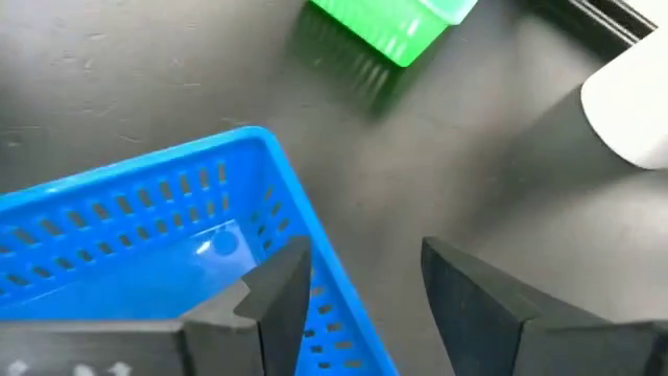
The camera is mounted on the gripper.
<question>If the blue basket located at (130, 236) were dragged vertically to the bottom of the photo, would the bottom-right quarter contain it?
1. no
2. yes</question>
<answer>1</answer>
<question>If the camera panned left, would the blue basket located at (130, 236)'s distance from the centre of the view grow?
1. no
2. yes</question>
<answer>1</answer>
